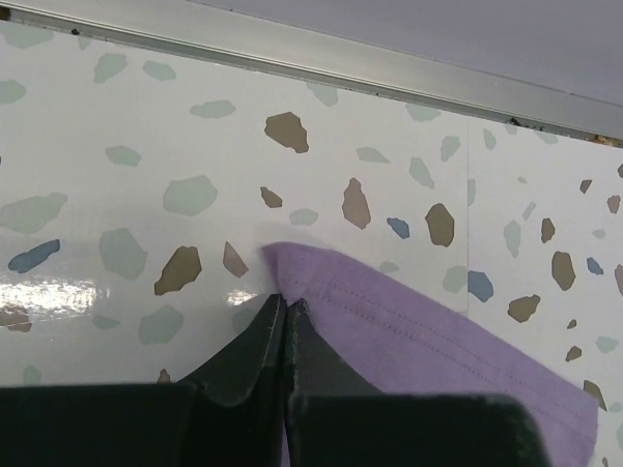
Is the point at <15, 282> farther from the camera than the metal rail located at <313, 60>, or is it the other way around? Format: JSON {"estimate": "metal rail located at <313, 60>"}
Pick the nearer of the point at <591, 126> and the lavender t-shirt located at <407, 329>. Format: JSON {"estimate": "lavender t-shirt located at <407, 329>"}
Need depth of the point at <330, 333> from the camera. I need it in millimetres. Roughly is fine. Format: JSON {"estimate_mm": 153}
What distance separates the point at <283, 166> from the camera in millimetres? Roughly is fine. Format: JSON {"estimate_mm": 161}
